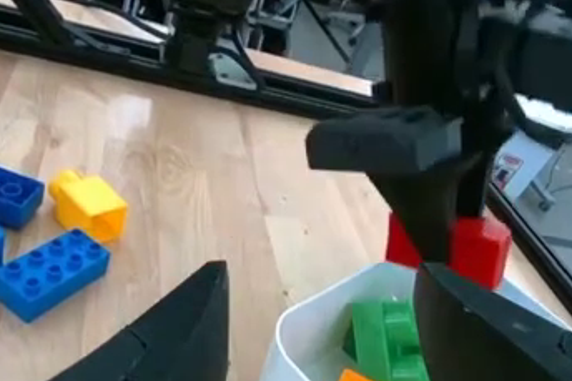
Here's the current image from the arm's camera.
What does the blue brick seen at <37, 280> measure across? 3.4 centimetres
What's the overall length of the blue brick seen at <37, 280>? 6.4 centimetres
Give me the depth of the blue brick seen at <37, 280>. 31.4 centimetres
